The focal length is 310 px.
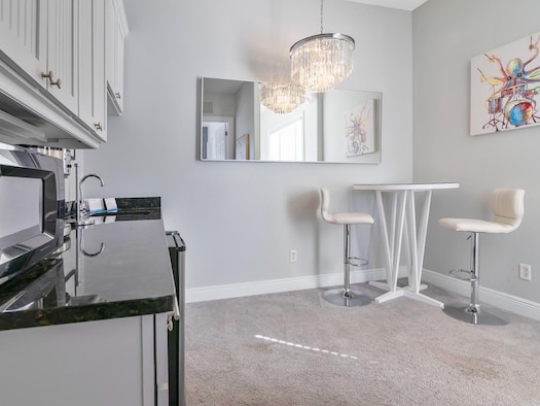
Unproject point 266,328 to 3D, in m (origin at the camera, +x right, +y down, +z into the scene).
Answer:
(-0.03, 0.91, 2.26)

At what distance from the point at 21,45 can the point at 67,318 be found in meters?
0.62

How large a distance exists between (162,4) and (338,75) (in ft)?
5.30

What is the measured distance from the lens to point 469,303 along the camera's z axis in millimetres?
2745

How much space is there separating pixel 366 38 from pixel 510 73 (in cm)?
136

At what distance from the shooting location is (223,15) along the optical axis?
2.81m

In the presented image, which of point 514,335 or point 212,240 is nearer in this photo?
point 514,335

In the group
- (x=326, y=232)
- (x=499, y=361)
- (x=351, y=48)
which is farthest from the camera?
(x=326, y=232)

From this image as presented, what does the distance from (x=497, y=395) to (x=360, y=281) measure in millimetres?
1788

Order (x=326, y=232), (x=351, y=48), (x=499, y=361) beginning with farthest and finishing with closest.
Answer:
(x=326, y=232) → (x=351, y=48) → (x=499, y=361)

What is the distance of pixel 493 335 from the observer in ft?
7.17

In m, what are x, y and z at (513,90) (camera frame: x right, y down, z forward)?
(1.92, -0.89, 2.56)

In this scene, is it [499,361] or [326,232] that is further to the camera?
[326,232]

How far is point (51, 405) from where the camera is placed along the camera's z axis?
53cm

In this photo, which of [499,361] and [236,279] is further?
[236,279]

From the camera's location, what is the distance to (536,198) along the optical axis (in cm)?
244

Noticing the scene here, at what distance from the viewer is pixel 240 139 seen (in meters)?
2.82

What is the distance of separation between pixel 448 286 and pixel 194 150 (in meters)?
2.75

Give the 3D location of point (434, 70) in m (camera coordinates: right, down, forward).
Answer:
(1.66, -1.34, 3.26)

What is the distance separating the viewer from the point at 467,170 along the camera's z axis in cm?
294

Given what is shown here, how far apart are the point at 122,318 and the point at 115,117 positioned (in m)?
2.39

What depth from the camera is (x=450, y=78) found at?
3.11 meters

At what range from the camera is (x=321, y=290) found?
3.10m
